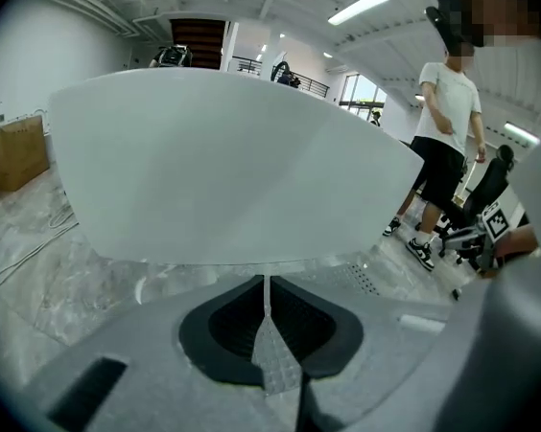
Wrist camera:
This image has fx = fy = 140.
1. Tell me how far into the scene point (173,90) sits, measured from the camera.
Approximately 17.6 centimetres.
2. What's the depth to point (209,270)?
The camera is 46.5 centimetres from point (209,270).
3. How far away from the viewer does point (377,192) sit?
Its depth is about 47.6 centimetres.
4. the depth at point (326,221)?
That's 49.7 centimetres.
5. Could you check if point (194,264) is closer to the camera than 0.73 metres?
Yep
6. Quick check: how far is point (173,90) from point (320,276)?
The distance is about 70.7 centimetres.
